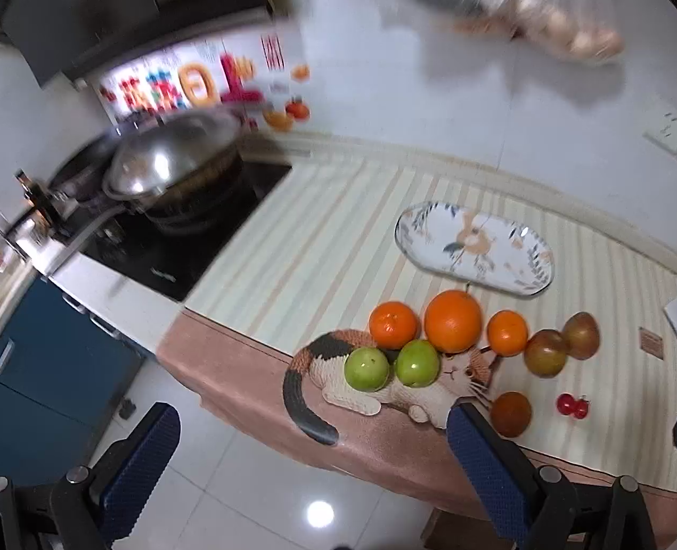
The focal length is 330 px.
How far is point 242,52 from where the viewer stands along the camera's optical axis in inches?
23.29

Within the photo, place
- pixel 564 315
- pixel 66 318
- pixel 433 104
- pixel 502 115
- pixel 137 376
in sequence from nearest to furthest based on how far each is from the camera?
pixel 564 315
pixel 502 115
pixel 433 104
pixel 66 318
pixel 137 376

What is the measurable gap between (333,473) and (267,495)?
255mm

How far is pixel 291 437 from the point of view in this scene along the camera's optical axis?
0.415m

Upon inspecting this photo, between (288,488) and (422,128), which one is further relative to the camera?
(288,488)

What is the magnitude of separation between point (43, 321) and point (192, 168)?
85.2 centimetres

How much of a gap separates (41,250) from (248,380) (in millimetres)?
905

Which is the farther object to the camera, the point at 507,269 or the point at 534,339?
the point at 507,269

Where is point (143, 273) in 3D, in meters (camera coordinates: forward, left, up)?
(0.575, 0.389, 0.011)

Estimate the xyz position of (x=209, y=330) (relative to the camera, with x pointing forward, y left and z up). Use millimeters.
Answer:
(482, 203, -86)

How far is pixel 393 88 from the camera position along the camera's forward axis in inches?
21.93

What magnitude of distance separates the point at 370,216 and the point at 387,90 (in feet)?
0.858

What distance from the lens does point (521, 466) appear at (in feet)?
0.230

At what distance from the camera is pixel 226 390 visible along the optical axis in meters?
0.421

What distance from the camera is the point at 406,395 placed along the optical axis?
1.298 feet

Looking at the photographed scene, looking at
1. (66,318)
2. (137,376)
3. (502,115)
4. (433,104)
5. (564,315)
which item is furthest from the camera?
(137,376)

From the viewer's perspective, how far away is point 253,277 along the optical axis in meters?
0.540

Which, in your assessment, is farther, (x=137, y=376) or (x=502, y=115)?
(x=137, y=376)

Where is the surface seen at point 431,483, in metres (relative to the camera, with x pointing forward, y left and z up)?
(0.324, -0.118, -0.246)

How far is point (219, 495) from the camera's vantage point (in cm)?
95.4

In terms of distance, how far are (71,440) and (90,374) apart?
328mm

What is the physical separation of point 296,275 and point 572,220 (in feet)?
1.910

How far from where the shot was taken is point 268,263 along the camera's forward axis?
55.5cm
